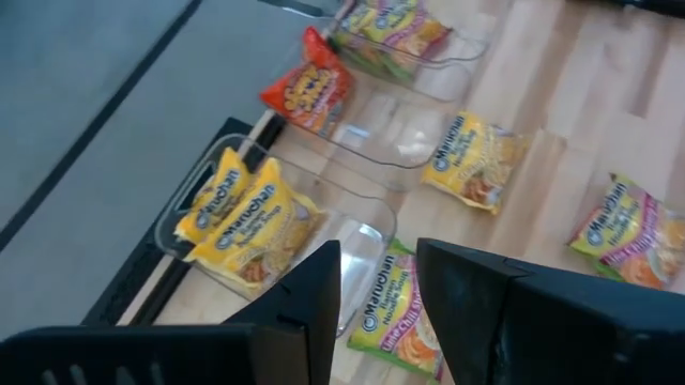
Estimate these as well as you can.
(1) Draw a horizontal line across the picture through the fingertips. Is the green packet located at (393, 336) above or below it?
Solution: below
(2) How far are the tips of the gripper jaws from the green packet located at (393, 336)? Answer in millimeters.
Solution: about 336 millimeters
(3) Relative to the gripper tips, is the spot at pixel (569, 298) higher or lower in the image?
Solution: lower
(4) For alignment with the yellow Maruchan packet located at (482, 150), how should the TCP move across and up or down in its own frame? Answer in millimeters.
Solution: right 177 millimeters, then down 48 millimeters
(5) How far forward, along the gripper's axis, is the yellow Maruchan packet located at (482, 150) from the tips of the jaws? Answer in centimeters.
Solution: about 37.4 centimeters
